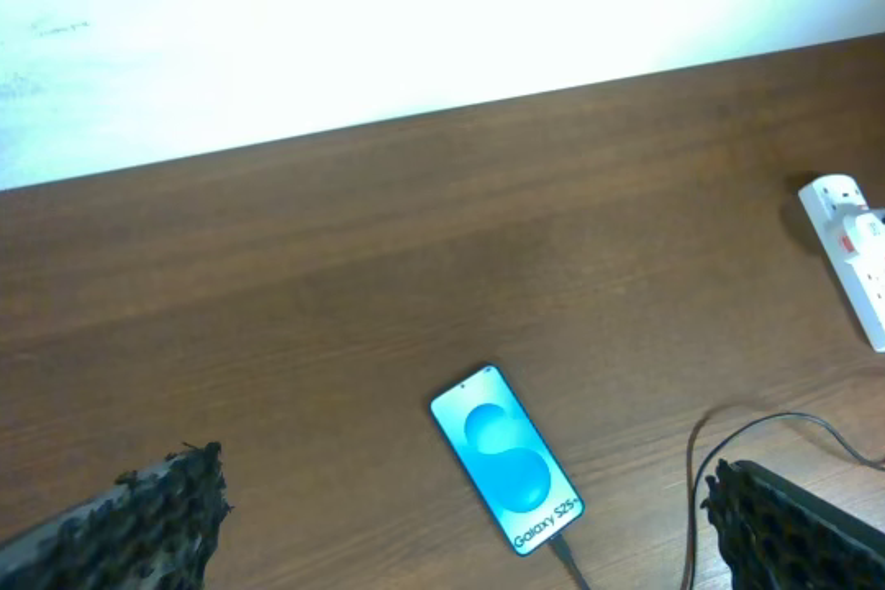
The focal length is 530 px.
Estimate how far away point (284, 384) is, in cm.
47.7
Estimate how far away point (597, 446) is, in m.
0.503
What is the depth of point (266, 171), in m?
0.534
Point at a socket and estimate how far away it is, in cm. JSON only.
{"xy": [872, 277], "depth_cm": 58.4}
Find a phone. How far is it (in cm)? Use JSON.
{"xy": [530, 494], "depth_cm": 47.3}
